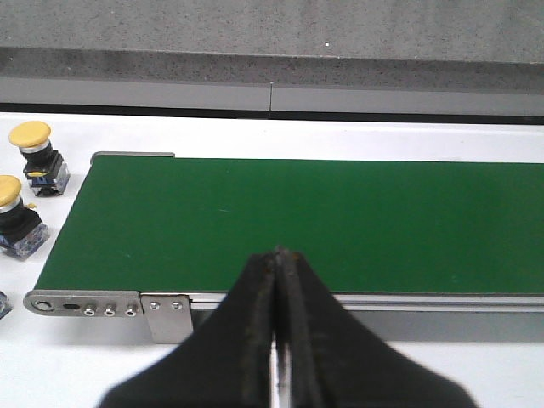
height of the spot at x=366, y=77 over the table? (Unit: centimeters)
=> approx. 6.9cm
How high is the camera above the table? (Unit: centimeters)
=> approx. 33.2cm
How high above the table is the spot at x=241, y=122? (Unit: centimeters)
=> approx. 0.0cm
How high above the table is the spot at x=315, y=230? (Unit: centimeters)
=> approx. 6.8cm
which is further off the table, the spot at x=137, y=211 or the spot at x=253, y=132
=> the spot at x=137, y=211
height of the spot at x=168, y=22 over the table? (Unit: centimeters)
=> approx. 9.7cm
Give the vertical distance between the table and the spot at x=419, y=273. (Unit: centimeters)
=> approx. 6.9cm
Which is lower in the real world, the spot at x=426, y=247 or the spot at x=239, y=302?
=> the spot at x=426, y=247
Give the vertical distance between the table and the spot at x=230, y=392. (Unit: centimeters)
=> approx. 27.1cm
